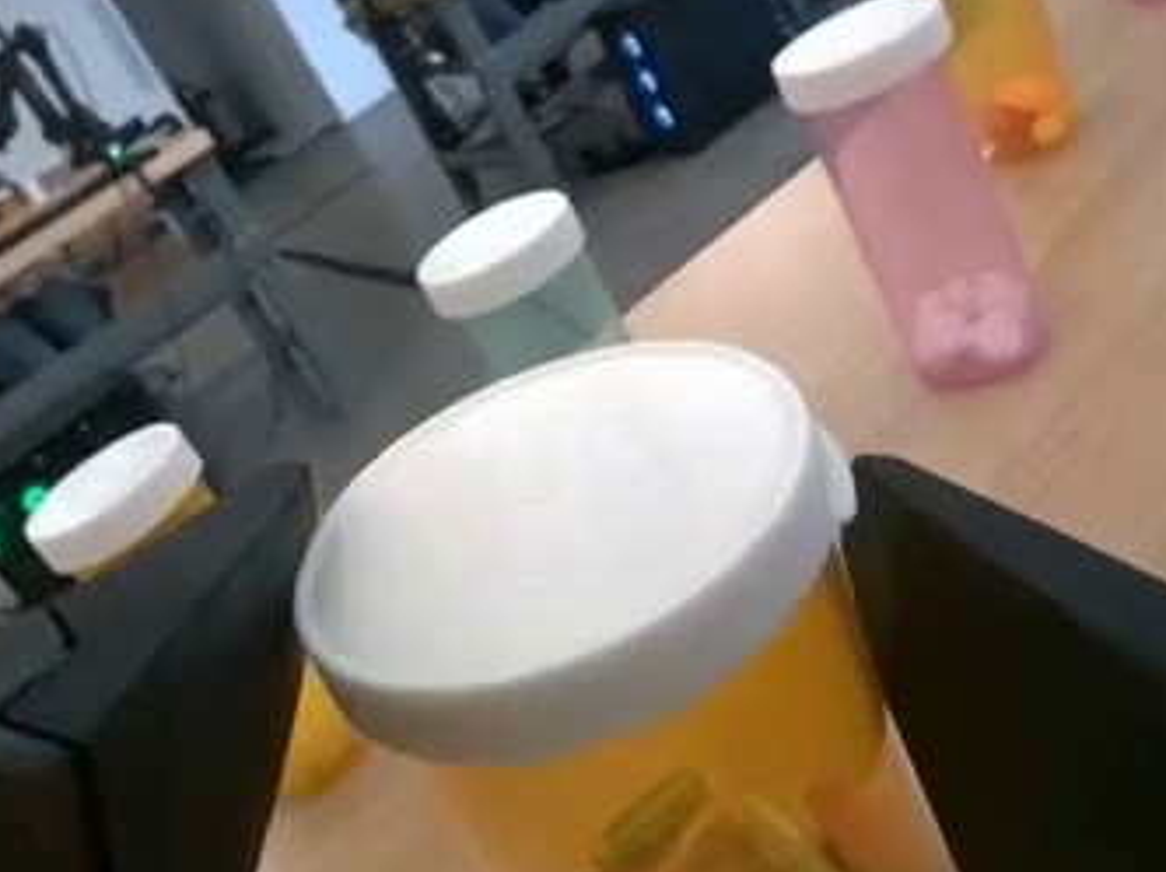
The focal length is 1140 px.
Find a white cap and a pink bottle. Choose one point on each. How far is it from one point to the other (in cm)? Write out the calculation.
White cap: pixel (568, 555), depth ≈ 9.0 cm
Pink bottle: pixel (863, 75), depth ≈ 17.4 cm
Gap across the image ≈ 7.7 cm
Depth gap = 17.4 - 9.0 = 8.4 cm
Total distance = √(gap across the image² + depth gap²) = √(7.7² + 8.4²) = 11.4 cm
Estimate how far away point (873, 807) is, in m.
0.10
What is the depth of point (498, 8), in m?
3.36
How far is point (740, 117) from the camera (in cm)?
326.6
